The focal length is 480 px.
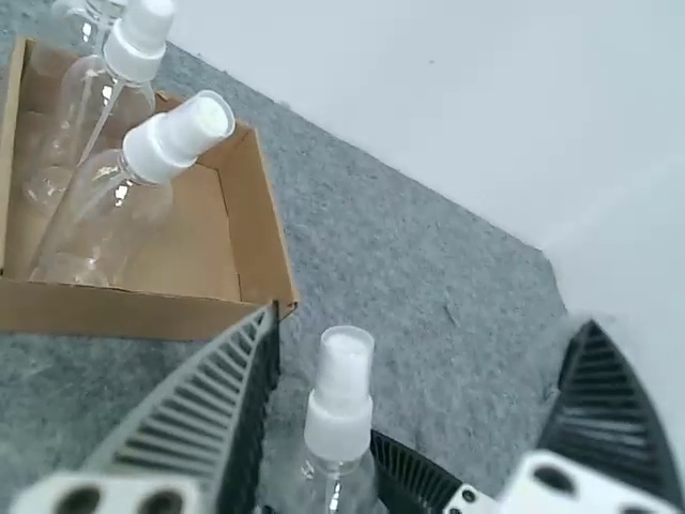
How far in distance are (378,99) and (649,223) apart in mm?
435

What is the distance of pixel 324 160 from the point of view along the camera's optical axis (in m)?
0.539

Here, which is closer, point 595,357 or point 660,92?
point 595,357

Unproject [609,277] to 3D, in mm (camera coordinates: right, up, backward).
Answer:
(397, -23, -716)

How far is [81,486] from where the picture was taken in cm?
7.3

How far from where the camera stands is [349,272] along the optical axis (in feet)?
1.522

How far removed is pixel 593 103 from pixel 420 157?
0.212m

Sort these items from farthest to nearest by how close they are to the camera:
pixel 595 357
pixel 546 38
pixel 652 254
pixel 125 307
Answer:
pixel 652 254 → pixel 546 38 → pixel 125 307 → pixel 595 357

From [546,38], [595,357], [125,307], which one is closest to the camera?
[595,357]

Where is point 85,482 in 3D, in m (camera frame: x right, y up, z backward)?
(-0.039, -0.033, -0.073)

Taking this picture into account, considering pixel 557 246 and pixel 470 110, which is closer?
pixel 470 110

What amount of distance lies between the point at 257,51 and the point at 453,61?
0.699 ft

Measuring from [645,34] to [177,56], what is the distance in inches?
19.38

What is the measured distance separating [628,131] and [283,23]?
1.480 ft

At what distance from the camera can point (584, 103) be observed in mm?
581

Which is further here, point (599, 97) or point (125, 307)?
point (599, 97)

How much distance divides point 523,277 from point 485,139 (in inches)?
7.78

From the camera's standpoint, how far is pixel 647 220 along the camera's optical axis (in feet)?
2.275

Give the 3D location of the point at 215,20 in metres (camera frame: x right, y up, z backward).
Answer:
(-0.124, 0.240, -0.483)

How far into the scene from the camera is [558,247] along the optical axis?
2.616 feet

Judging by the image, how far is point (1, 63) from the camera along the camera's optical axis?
348 mm

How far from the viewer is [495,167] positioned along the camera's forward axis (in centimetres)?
65.4

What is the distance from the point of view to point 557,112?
59.2 cm
